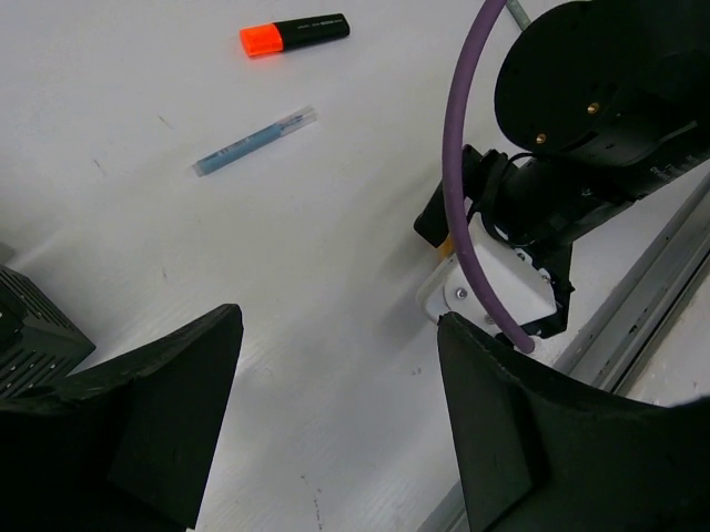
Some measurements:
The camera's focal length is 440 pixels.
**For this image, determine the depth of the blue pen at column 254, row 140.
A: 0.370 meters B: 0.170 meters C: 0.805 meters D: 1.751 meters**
A

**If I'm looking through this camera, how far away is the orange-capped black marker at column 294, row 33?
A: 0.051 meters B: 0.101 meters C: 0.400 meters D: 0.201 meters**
C

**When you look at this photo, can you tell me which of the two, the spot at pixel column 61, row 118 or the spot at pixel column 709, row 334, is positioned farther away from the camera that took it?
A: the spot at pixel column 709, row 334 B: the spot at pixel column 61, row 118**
A

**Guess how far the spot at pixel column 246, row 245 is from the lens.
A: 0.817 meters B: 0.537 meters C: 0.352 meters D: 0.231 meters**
C

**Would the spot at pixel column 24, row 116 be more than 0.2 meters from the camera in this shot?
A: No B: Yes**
B

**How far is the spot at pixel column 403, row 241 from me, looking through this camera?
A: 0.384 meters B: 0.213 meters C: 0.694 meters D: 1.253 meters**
A

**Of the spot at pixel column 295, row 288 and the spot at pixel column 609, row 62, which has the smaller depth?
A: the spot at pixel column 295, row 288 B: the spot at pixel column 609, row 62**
B

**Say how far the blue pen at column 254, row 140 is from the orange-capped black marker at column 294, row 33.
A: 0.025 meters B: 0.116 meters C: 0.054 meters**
B

